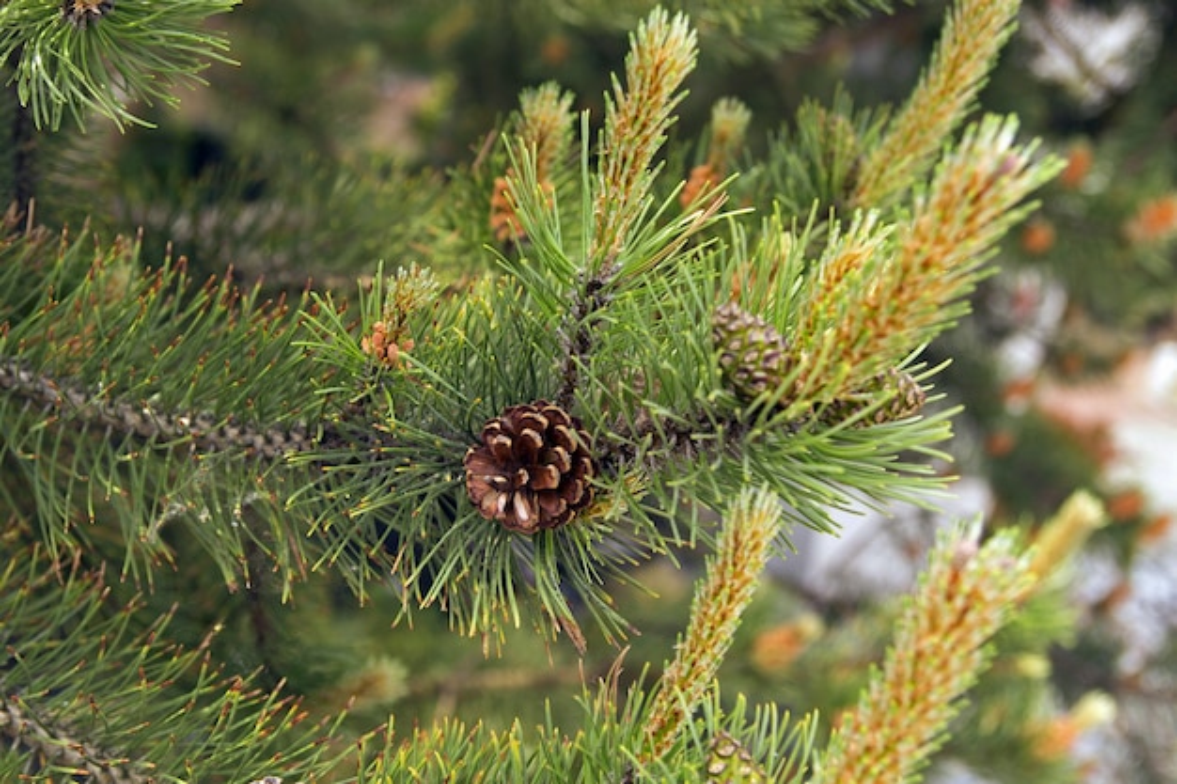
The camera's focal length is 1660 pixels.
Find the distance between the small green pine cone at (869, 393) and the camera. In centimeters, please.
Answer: 55.5 cm
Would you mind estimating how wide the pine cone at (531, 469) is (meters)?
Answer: 0.046 m
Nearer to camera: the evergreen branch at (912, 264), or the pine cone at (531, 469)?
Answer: the evergreen branch
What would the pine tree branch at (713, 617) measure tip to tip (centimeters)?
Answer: 10.4 cm
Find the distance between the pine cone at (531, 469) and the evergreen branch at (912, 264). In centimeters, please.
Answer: 16.9 cm
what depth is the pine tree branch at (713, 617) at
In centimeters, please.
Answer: 58.9 cm
